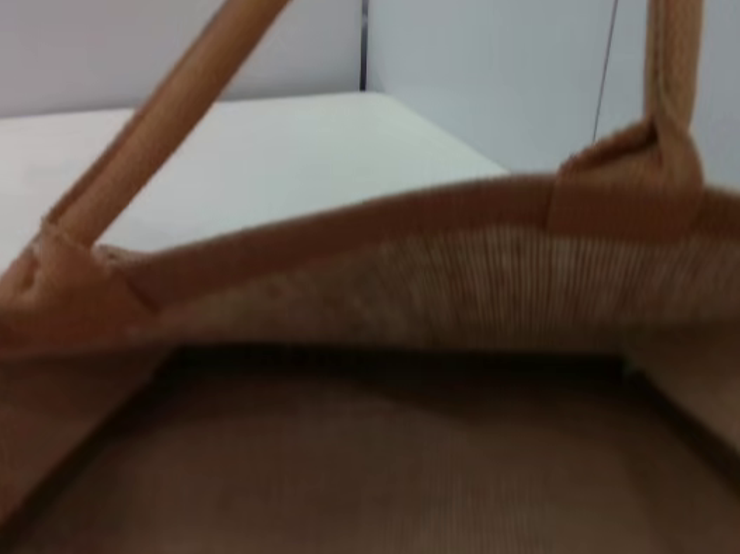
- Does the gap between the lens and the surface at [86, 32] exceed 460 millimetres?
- Yes
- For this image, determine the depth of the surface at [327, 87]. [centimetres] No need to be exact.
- 94 centimetres
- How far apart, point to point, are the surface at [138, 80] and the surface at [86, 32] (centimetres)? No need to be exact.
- 7 centimetres
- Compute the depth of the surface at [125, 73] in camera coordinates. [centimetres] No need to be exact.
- 87 centimetres
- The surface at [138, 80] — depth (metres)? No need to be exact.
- 0.88 metres
